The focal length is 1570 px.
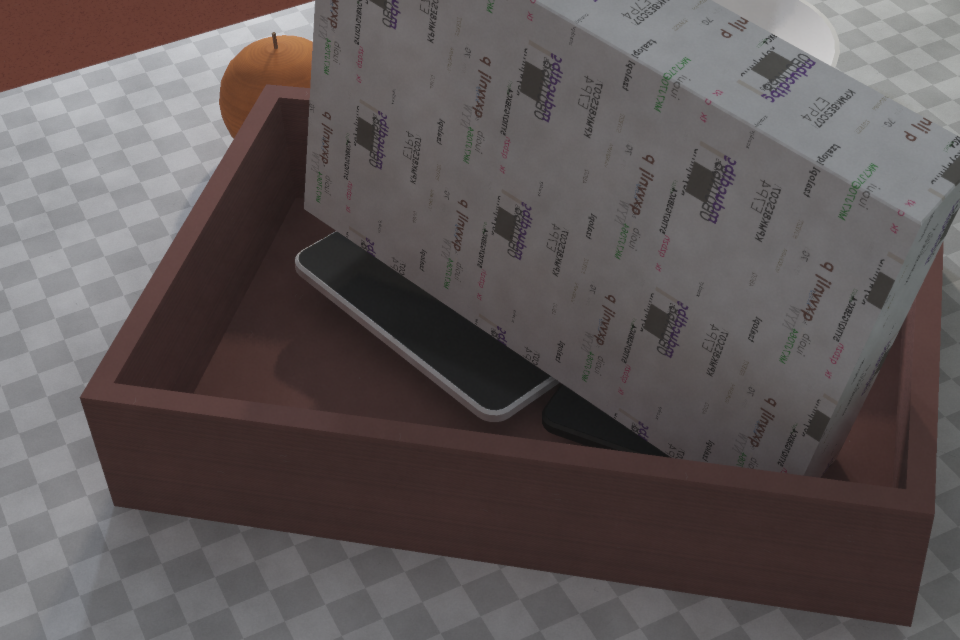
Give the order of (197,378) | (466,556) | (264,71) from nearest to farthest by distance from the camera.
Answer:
1. (466,556)
2. (197,378)
3. (264,71)

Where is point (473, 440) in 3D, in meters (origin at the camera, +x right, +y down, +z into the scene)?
(-0.003, 0.053, 0.685)

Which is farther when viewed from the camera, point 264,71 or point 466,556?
point 264,71

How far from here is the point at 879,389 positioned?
79.5 cm

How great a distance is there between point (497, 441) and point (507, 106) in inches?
5.76

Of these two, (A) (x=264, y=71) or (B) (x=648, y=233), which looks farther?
(A) (x=264, y=71)

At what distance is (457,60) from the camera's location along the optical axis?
27.13 inches

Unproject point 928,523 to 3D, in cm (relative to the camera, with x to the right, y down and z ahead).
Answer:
(18.4, 8.4, 64.4)

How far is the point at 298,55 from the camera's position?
3.062ft

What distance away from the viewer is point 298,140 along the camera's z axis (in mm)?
912

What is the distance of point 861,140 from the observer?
0.61m

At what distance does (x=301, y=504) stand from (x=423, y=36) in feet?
0.73

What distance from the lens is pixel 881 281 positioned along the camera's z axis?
60.6 cm

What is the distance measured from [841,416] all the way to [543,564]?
0.494ft

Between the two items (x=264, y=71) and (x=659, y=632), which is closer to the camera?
(x=659, y=632)

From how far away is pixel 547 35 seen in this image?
0.65 m

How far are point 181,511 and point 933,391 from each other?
0.36m

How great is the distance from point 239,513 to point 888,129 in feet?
1.15

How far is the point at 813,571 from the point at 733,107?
0.21 metres

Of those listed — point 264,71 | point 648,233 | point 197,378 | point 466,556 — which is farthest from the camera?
point 264,71

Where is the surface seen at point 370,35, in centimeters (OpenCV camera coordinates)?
(-5.0, -13.0, 71.7)

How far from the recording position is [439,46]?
2.269 ft

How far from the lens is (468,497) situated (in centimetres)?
70.1
